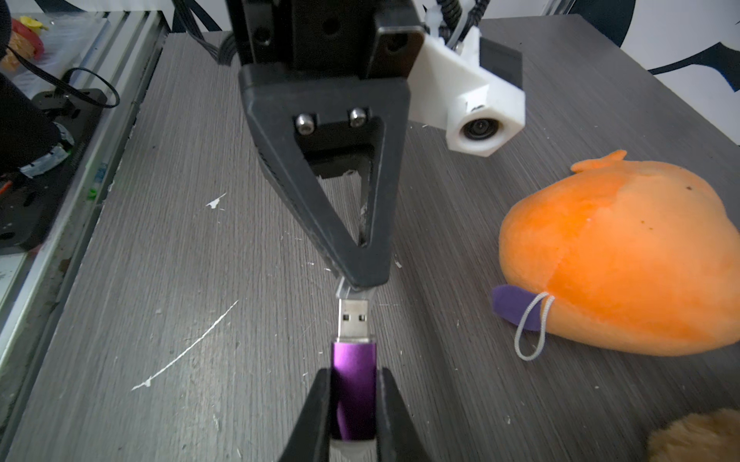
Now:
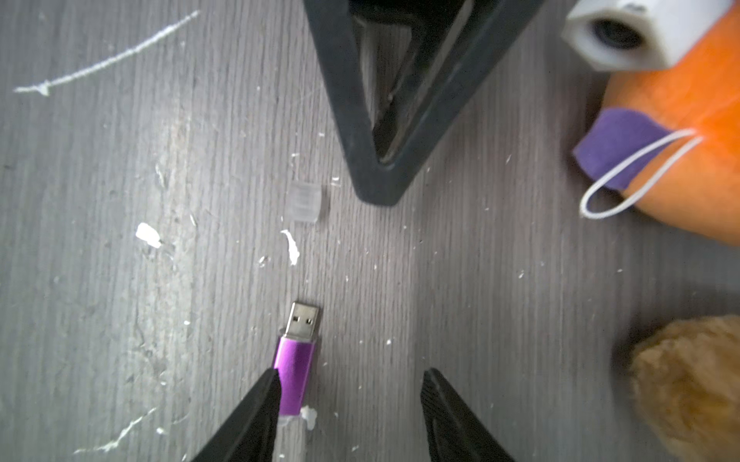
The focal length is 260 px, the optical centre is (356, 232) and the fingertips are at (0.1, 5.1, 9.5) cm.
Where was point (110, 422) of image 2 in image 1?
out of view
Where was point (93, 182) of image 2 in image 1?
[172, 442]
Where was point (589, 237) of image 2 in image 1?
[552, 365]
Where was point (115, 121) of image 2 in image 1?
[188, 390]
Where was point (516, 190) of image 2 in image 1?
[473, 346]
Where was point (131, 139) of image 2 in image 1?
[197, 400]
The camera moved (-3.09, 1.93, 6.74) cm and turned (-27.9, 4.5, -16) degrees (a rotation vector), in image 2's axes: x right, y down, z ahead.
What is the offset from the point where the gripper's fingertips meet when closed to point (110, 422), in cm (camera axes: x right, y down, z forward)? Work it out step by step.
Match in image 1: out of view, so can't triangulate
Depth ≈ 10.7 cm
Right of the camera ≈ -10.2 cm
Down from the camera ≈ 7.3 cm
From the fingertips = (right, down, depth) - fingertips = (-10.2, 7.3, 10.7) - (0.1, 5.1, 9.5) = (-10.3, 2.2, 1.2) cm
Between the fingers? no
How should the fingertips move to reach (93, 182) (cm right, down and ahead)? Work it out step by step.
Match in image 1: (172, 442)
Lens distortion: small, but non-square pixels can throw off triangulation
Depth ≈ 10.9 cm
Right of the camera = (x - centre x) * depth / focal length = (93 - 356) * 10.9 / 260 = -11.0 cm
Down from the camera = (y - centre y) * depth / focal length = (182 - 232) * 10.9 / 260 = -2.1 cm
From the fingertips = (right, down, depth) - fingertips = (-11.0, -2.1, 10.9) - (0.1, 5.1, 9.5) = (-11.1, -7.2, 1.4) cm
Between the fingers? no
